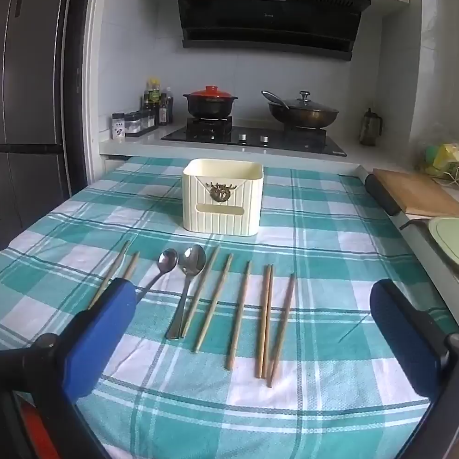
If the wooden board at (414, 191) stays put, which way does the cream utensil box at (222, 191) go to reach it, right or left? Return JSON.
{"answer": "right"}
For the wooden board at (414, 191) to end up at the checked cloth at (165, 408), does it shift right or left? Return JSON.
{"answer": "left"}
Is the cream utensil box at (222, 191) too wide for a parallel gripper with a 30cm stroke? Return JSON.
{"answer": false}
The cream utensil box at (222, 191) remains still. In the picture, must the checked cloth at (165, 408) travel down or up to get to it? Return JSON.
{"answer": "up"}
Toward the checked cloth at (165, 408): does the cream utensil box at (222, 191) go closer to the camera or farther from the camera? Return JSON.
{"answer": "closer"}
